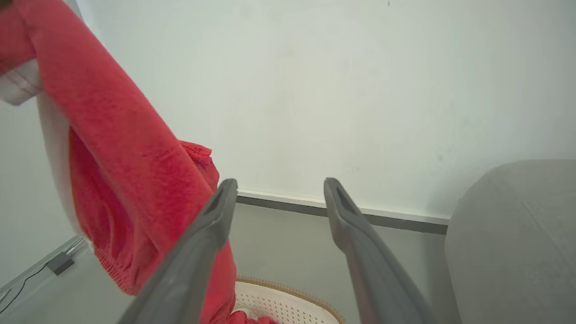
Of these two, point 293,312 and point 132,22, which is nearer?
point 293,312

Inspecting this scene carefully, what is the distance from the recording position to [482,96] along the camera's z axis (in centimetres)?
42.7

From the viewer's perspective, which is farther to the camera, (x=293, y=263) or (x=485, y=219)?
(x=293, y=263)

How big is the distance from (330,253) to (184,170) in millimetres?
570

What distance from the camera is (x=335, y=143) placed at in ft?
1.964

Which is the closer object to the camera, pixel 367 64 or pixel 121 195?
pixel 121 195

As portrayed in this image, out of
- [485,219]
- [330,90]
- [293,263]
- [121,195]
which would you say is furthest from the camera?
[293,263]

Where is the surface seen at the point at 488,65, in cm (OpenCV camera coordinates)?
(38.7, -21.7, 39.9)

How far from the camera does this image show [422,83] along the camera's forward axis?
1.497ft

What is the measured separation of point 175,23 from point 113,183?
0.664 m

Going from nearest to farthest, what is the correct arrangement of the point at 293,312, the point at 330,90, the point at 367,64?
the point at 293,312 < the point at 367,64 < the point at 330,90

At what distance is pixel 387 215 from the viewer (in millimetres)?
642

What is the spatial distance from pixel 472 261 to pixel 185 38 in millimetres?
841

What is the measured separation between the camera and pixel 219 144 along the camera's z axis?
2.479 ft

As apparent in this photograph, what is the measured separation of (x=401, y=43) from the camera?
43.6 centimetres

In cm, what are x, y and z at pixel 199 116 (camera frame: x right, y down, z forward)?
(-29.6, -20.6, 72.7)

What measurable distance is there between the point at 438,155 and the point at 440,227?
0.717ft

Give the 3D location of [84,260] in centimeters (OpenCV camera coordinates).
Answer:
(-72.6, 29.6, 74.3)

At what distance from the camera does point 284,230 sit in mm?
746

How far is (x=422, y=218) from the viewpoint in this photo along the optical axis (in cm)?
60.7

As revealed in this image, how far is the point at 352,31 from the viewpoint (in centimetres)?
45.7

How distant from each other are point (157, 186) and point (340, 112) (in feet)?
1.620

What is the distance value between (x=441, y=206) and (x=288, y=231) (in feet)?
1.494
